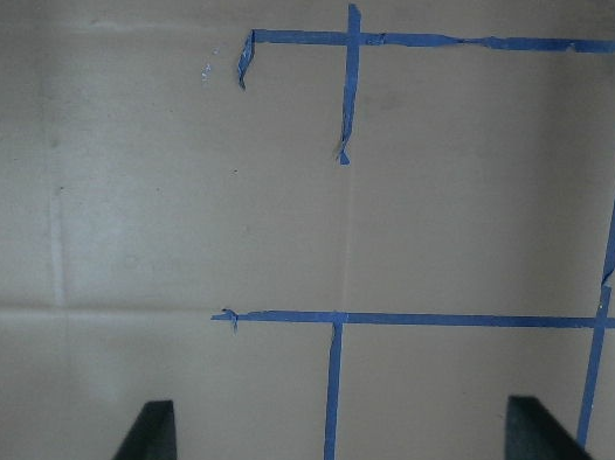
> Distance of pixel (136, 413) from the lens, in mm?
513
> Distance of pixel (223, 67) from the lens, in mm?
439
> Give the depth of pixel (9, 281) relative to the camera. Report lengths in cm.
47.7
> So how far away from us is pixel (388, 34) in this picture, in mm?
438
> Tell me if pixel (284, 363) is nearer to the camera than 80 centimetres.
Yes.
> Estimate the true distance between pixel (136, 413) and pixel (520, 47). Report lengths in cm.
47.1
